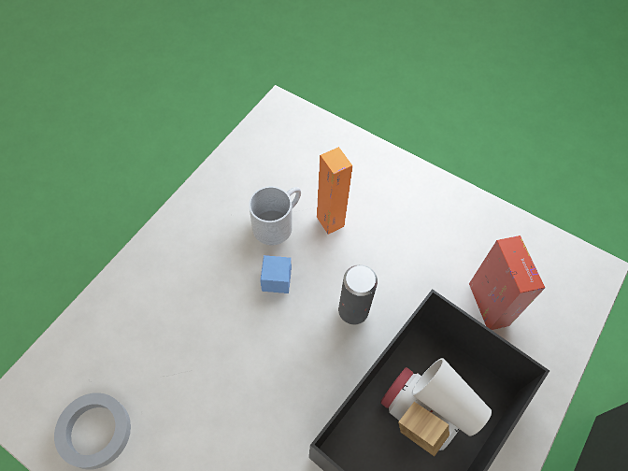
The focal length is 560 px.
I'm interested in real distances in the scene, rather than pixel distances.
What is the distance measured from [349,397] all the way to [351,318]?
17.6 centimetres

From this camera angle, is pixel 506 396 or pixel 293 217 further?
pixel 293 217

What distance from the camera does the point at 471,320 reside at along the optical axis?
85.8cm

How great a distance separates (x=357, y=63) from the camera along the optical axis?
221.7cm

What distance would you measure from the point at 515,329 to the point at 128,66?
1.817m

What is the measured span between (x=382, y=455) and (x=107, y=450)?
42.0cm

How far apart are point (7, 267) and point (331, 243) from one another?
1.228 m

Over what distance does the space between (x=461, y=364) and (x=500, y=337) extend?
12.1cm

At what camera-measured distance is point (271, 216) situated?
1072 millimetres

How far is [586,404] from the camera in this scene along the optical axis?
1.591 m

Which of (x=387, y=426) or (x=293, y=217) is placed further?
(x=293, y=217)

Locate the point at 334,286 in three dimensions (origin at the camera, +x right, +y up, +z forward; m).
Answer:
(0.036, -0.091, 1.008)

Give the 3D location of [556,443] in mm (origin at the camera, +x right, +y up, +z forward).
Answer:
(651, -559, 1537)

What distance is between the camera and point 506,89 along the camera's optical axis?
2163mm

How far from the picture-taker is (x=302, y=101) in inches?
48.06

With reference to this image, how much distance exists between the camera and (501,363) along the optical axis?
0.892 meters

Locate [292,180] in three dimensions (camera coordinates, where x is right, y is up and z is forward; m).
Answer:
(-0.042, 0.109, 1.118)

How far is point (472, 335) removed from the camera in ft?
2.927

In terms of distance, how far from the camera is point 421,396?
792 millimetres

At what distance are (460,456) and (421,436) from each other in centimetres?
14.1
